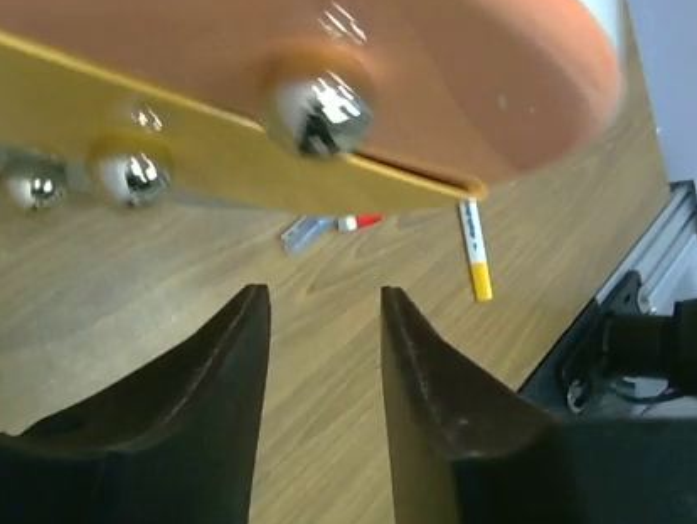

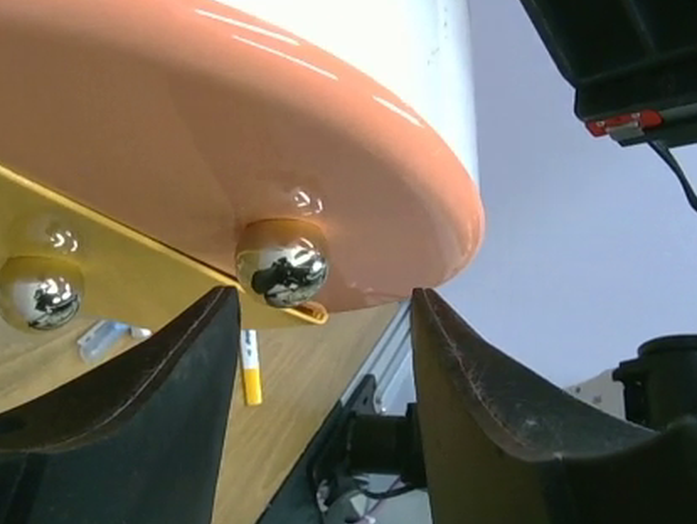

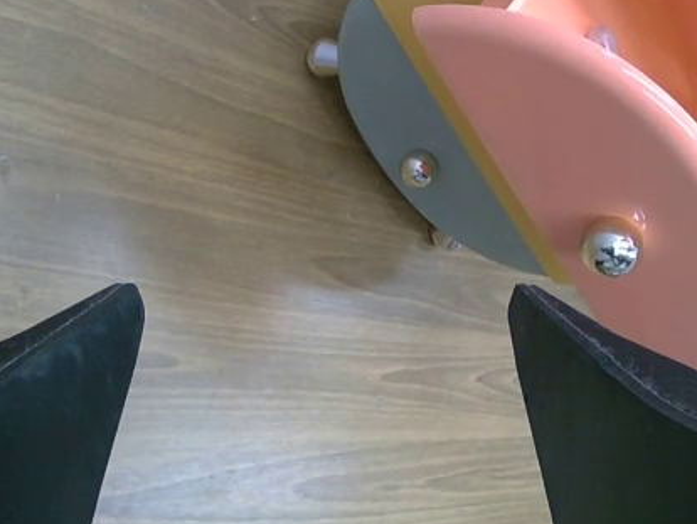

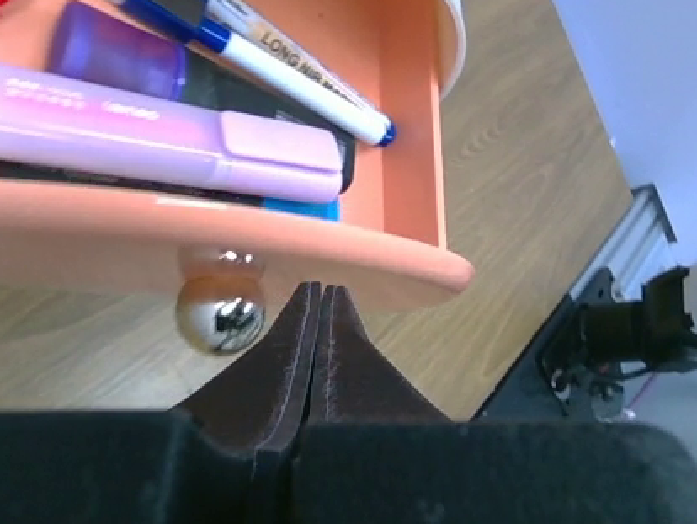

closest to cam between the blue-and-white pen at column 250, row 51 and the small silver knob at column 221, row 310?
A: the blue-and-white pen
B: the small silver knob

B

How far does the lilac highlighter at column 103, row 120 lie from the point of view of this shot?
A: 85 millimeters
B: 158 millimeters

B

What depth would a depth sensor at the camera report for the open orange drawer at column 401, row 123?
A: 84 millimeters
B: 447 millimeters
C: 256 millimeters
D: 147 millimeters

C

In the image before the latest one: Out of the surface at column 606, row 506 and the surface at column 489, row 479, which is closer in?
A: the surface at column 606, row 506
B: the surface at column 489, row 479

A

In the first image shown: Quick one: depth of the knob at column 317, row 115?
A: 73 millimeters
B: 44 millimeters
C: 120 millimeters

C

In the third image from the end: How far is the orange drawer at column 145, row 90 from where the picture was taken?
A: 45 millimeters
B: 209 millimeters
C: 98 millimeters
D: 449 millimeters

C

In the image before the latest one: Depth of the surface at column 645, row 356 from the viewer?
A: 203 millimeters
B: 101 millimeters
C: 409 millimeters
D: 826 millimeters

B

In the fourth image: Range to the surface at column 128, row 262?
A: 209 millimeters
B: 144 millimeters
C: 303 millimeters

B

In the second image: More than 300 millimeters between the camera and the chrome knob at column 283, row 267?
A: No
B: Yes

A

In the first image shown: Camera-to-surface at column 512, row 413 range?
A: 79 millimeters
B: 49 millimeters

A

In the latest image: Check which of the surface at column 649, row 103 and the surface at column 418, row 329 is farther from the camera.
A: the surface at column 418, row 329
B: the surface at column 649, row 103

B

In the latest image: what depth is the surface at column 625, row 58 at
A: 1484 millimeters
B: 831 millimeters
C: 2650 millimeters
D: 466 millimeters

B

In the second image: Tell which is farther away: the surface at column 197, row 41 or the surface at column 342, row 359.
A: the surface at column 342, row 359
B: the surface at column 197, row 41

A

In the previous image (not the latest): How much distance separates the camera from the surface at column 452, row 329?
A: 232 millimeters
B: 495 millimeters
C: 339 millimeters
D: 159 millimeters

B

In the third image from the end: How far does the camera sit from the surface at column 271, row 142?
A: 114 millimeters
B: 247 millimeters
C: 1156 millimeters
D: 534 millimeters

A

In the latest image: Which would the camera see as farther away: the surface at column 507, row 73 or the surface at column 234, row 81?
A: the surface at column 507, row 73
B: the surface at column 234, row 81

A

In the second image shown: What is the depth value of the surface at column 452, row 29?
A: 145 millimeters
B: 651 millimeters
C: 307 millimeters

A

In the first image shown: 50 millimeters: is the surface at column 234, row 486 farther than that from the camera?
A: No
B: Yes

B

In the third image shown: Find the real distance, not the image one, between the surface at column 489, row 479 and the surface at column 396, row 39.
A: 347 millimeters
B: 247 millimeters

A

